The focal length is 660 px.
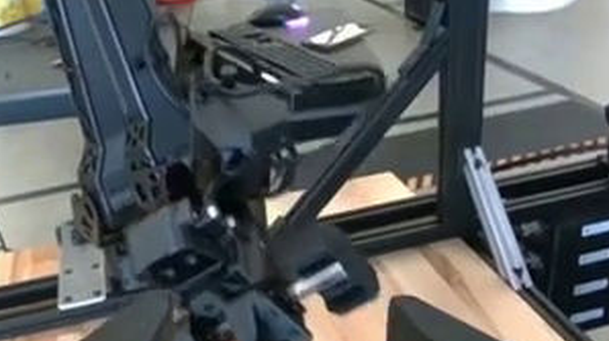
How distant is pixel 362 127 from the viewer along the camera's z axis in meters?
0.684

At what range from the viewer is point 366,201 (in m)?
0.837

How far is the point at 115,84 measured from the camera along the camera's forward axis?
1.663ft

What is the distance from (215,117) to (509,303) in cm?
36.6

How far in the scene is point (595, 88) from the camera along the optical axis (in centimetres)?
323.8

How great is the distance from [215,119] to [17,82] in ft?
2.111

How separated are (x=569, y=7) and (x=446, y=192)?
4113 mm

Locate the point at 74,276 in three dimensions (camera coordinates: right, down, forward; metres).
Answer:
(-0.251, 0.115, 0.691)

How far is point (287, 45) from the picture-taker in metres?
1.146

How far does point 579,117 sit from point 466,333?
3081mm

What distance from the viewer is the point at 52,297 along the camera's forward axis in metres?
0.682

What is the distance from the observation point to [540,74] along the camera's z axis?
3.440m

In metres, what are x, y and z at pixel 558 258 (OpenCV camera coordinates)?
(0.291, 0.103, 0.801)

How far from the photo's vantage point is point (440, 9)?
2.113 ft

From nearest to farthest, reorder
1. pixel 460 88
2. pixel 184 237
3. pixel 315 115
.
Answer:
pixel 184 237 → pixel 460 88 → pixel 315 115

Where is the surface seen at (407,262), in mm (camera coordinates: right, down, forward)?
(107, 99, 720)

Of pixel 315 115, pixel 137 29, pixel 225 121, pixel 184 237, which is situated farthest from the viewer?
pixel 315 115

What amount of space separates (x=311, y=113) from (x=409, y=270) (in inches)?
13.07

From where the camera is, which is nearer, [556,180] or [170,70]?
[170,70]

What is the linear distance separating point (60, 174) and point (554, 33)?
9.443 ft

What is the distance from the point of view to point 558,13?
14.174 feet

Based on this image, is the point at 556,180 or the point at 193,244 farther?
the point at 556,180

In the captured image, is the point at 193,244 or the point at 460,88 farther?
the point at 460,88
